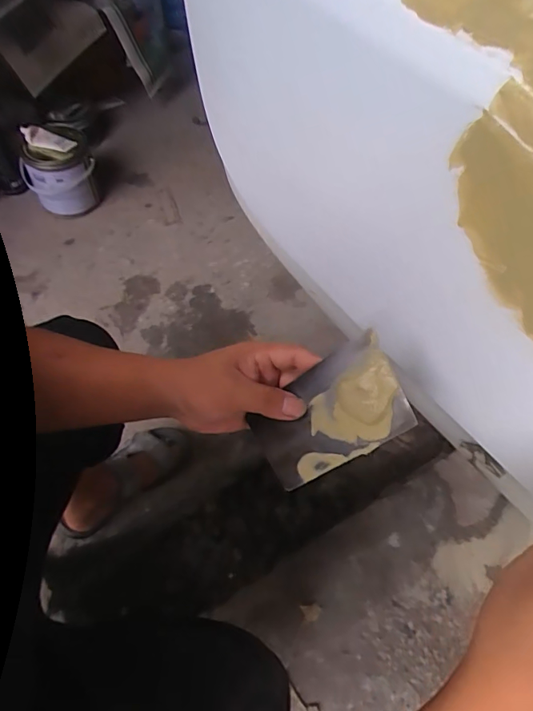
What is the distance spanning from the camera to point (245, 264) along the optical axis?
112.9 cm

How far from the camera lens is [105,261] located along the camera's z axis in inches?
43.71

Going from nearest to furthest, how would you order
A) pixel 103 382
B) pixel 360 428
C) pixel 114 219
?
1. pixel 360 428
2. pixel 103 382
3. pixel 114 219

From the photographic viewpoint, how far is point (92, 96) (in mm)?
1336

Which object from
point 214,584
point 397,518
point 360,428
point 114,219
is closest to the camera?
point 360,428

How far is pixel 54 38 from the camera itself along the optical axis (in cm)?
103.6

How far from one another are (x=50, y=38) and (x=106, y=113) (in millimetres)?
269

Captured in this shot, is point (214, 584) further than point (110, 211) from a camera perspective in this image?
No

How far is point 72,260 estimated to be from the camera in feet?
3.623

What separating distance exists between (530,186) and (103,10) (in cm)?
125.2

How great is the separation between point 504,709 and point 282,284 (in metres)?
0.968

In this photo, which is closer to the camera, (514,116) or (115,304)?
(514,116)

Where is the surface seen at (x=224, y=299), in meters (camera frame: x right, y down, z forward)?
(-0.098, -0.132, 1.094)

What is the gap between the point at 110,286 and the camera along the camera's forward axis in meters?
1.088

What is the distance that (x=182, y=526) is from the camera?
3.283ft

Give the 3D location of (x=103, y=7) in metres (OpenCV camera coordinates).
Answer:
(-0.382, -0.816, 1.098)

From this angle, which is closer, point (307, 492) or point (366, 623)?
point (366, 623)

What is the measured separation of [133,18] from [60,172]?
412 mm

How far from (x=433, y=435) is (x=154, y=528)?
2.130ft

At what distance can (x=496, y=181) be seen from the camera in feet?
0.788

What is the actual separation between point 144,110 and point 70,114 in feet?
0.750

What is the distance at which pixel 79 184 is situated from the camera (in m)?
1.092

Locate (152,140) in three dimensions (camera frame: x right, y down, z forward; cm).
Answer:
(-31.6, -59.5, 129.6)
